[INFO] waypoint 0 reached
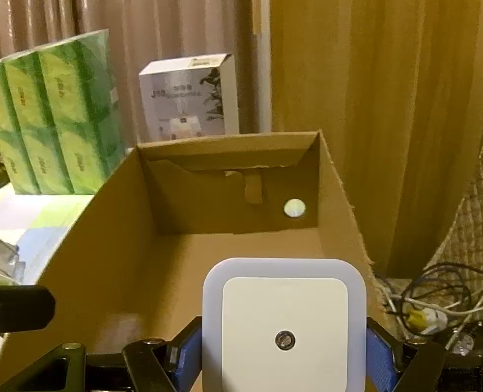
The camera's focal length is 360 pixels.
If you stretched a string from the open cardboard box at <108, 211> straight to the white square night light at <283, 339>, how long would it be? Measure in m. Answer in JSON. {"result_m": 0.260}
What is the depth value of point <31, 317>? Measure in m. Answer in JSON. {"result_m": 0.125}
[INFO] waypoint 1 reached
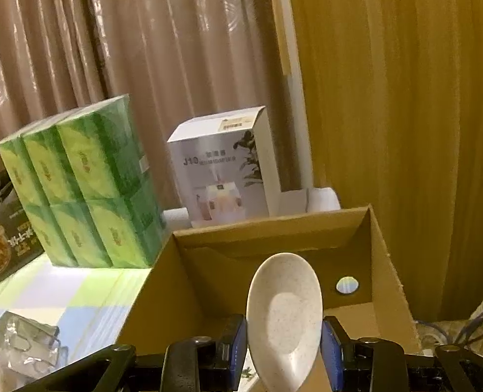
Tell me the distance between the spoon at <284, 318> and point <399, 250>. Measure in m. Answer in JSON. {"result_m": 0.697}
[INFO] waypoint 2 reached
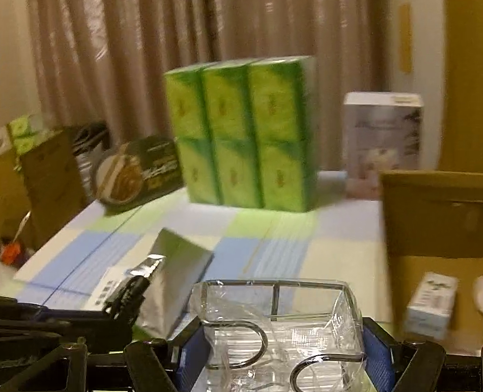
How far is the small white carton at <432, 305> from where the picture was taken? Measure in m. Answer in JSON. {"result_m": 0.298}
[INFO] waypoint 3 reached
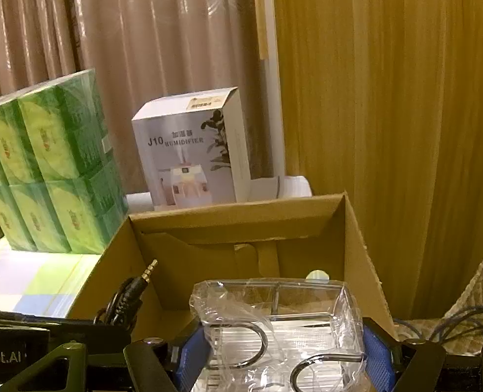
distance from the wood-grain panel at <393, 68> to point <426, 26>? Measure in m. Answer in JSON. {"result_m": 0.103}
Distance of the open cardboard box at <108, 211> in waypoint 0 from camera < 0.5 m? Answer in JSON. {"result": true}
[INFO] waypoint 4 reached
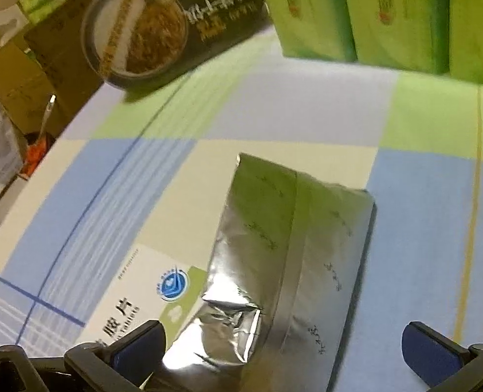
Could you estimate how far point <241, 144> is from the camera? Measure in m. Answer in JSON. {"result_m": 0.283}
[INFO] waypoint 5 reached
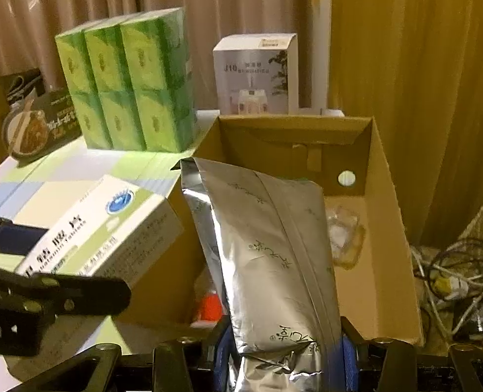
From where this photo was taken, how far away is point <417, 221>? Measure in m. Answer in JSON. {"result_m": 0.942}
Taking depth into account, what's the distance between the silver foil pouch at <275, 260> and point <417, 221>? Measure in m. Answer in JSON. {"result_m": 0.961}
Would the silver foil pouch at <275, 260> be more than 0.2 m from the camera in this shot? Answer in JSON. {"result": false}
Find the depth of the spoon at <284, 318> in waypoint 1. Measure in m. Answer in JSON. {"result_m": 0.140}
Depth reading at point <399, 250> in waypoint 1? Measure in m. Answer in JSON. {"result_m": 0.750}
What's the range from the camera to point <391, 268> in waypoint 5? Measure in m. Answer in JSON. {"result_m": 0.307}
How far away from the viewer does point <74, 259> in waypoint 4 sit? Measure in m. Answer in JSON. {"result_m": 0.266}
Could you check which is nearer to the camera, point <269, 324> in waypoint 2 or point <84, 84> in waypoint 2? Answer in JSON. {"result": "point <269, 324> in waypoint 2"}
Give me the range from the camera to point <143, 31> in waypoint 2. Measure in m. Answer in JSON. {"result_m": 1.526}
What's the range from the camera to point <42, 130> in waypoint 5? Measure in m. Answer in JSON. {"result_m": 0.740}
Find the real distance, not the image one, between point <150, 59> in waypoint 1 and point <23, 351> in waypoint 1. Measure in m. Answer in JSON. {"result_m": 1.288}
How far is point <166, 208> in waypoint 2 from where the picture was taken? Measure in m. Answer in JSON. {"result_m": 0.719}
